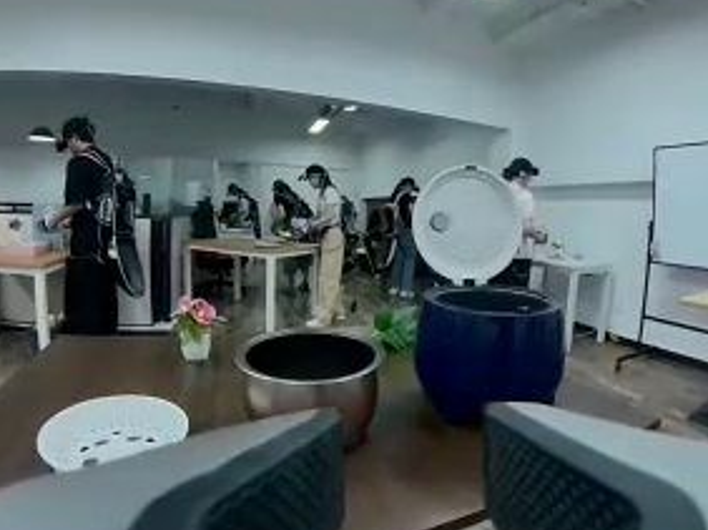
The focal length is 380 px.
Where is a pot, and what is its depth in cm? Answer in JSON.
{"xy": [488, 342], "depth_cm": 59.3}
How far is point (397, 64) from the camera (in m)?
3.474
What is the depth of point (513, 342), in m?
0.589
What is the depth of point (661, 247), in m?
2.507
